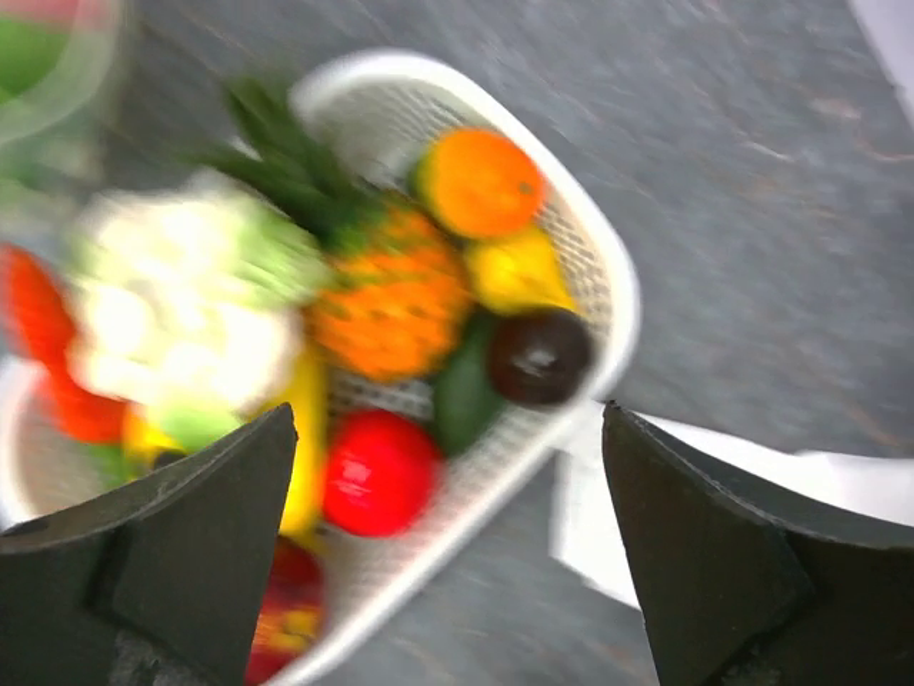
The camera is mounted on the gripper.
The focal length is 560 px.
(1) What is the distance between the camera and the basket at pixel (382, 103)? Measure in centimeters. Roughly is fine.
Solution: 34 centimeters
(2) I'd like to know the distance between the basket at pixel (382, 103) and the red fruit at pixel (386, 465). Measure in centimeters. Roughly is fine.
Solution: 22 centimeters
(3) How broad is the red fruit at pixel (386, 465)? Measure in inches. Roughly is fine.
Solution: 3 inches
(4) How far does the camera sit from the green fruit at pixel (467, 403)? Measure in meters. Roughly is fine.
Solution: 0.35 meters
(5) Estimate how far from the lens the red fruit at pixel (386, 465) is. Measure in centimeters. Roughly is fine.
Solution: 33 centimeters
